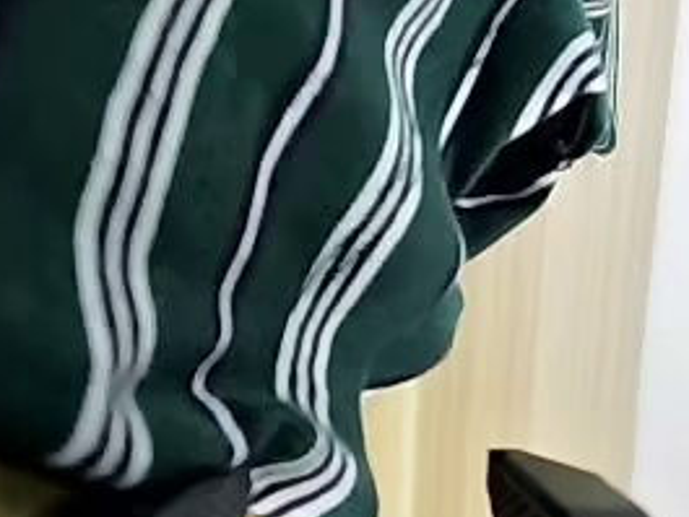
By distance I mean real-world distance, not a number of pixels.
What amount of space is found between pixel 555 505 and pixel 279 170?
0.165 ft

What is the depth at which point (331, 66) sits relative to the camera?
0.333 ft

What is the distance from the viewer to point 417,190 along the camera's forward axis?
122mm

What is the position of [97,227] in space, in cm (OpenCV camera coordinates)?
(-2.4, -0.3, 7.8)

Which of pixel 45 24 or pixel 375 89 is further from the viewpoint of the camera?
pixel 375 89

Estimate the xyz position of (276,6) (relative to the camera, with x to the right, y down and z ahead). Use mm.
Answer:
(-7, -26, 91)

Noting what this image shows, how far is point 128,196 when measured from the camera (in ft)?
0.265

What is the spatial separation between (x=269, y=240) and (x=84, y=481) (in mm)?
37

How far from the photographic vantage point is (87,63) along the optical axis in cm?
7.5

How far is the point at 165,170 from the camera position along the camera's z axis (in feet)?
0.276

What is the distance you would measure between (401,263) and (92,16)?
62mm

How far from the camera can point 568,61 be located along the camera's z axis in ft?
0.532

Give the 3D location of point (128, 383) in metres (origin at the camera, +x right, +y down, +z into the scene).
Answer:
(-0.022, 0.013, 0.080)

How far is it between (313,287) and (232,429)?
0.024 meters

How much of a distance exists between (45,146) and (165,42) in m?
0.017

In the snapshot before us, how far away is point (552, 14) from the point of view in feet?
0.518

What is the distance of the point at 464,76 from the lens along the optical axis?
150 mm

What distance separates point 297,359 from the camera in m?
0.107

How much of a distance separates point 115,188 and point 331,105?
3.3 cm
